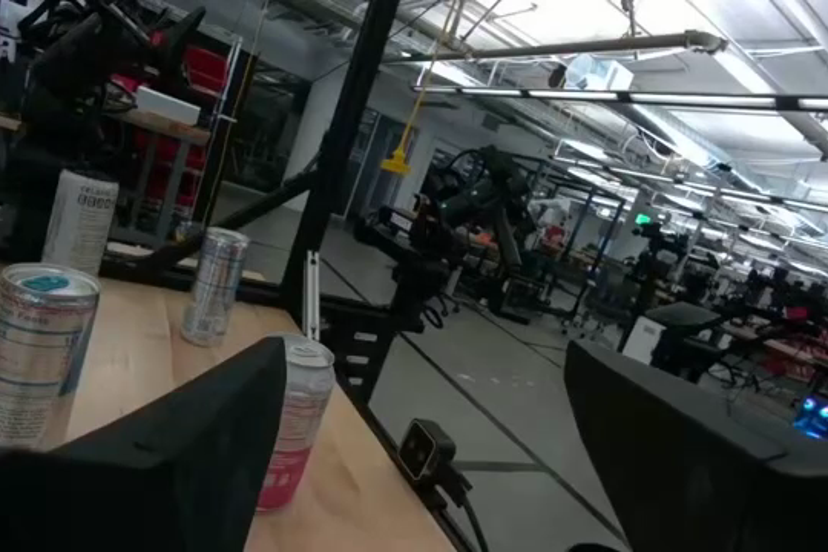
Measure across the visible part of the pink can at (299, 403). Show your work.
Actual size: about 12.8 cm
Endpoints: (287, 502), (308, 338)
Size in pixels = sqrt((308 - 287)^2 + (502 - 338)^2) = 165 px
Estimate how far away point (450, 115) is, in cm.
497.4
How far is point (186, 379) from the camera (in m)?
0.514
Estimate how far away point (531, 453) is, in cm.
268.1
